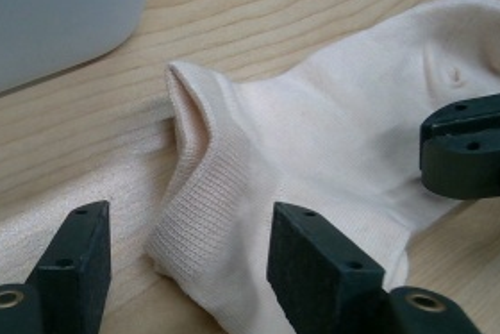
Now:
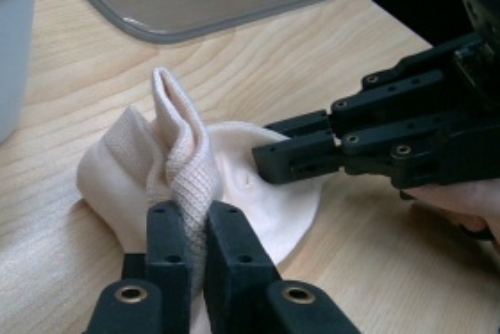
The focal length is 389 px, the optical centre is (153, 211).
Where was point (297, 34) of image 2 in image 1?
out of view
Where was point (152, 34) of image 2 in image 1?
out of view
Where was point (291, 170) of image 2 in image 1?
moved
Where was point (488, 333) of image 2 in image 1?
out of view
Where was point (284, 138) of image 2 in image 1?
moved
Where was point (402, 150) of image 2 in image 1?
out of view
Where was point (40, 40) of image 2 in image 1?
out of view
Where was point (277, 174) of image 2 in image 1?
moved
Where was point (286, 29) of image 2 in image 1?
out of view
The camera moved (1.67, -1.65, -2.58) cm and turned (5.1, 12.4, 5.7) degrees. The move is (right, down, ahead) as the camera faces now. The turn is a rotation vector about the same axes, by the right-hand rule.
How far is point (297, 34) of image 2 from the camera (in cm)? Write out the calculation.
Match in image 1: out of view, so can't triangulate
Depth by eye ≈ 33.3 cm
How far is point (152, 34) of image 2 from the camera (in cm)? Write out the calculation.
Match in image 1: out of view, so can't triangulate
Depth by eye ≈ 25.7 cm
